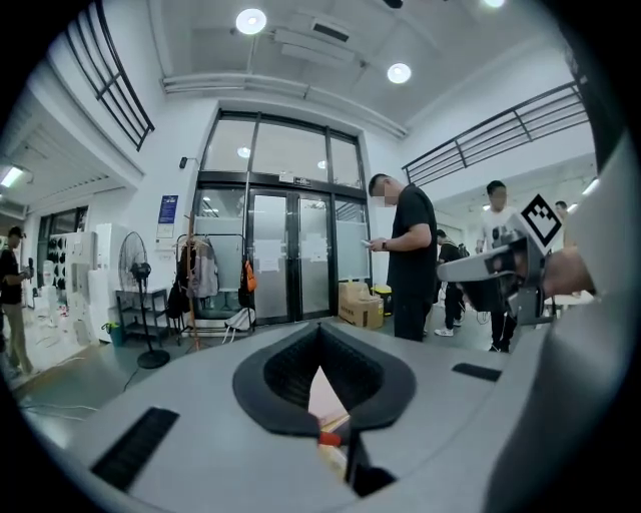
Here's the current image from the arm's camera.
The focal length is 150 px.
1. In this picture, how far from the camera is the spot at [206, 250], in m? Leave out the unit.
1.807
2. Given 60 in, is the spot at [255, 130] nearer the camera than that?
no
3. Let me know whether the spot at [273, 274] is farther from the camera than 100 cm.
yes
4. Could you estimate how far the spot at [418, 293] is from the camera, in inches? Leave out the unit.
30.1
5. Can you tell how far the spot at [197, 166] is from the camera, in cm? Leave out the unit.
201.5
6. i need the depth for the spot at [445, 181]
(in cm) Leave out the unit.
263.2
